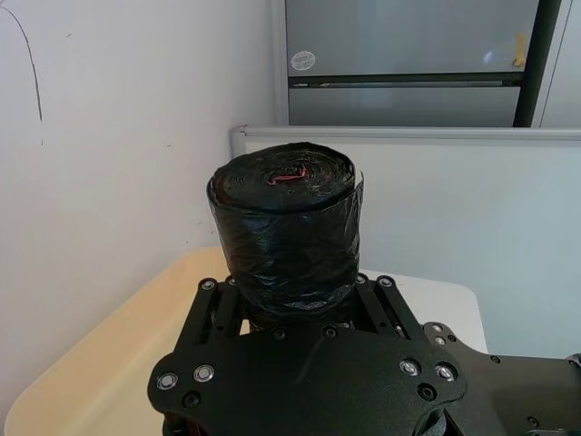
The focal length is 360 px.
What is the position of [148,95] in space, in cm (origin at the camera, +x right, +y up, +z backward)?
(-21.6, 19.1, -53.9)

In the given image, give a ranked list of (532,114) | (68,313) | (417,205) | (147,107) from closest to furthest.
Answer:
1. (68,313)
2. (147,107)
3. (417,205)
4. (532,114)

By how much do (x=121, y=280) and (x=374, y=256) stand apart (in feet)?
1.707

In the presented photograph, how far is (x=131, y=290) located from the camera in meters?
0.545

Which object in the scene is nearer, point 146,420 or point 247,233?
point 247,233

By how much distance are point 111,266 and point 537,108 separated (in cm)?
100.6

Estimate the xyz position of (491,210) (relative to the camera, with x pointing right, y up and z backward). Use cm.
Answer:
(39.1, 2.3, -69.3)

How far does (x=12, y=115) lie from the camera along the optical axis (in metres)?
0.358

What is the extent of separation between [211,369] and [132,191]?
482mm

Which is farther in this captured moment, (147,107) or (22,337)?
(147,107)

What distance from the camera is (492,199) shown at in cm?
68.5

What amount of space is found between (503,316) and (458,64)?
2.077 feet

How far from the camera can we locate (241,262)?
125mm

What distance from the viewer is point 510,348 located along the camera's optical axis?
2.627ft

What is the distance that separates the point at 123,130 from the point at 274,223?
47.1 centimetres

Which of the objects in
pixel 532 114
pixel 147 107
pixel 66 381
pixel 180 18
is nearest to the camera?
pixel 66 381

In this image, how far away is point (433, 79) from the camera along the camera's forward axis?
37.55 inches

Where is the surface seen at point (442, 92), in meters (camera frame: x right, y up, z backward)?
(0.409, 0.351, -0.961)

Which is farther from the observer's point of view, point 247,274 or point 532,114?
point 532,114

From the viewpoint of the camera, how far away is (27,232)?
15.14 inches

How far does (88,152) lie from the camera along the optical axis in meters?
0.448

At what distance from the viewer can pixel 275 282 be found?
0.124m

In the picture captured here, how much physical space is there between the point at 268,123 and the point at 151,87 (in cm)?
48.2
